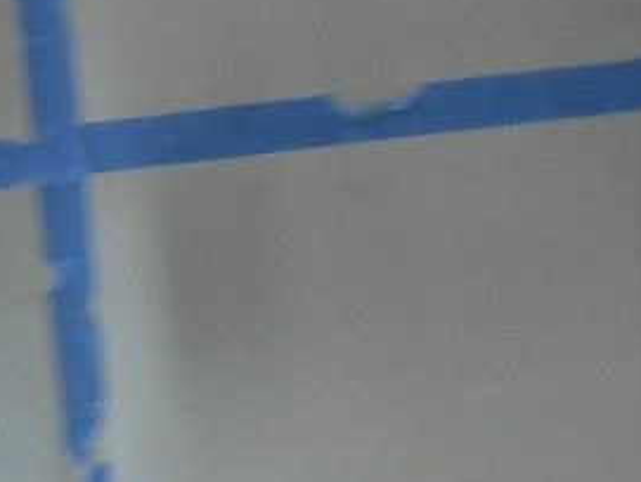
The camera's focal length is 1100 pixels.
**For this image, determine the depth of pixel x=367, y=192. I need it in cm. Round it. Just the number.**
22

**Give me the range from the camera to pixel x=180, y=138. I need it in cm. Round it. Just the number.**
21

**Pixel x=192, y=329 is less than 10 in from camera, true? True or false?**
true

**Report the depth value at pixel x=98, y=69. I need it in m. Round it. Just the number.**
0.21

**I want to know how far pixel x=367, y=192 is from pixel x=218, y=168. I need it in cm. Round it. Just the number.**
3

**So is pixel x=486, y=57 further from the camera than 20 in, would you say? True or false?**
false

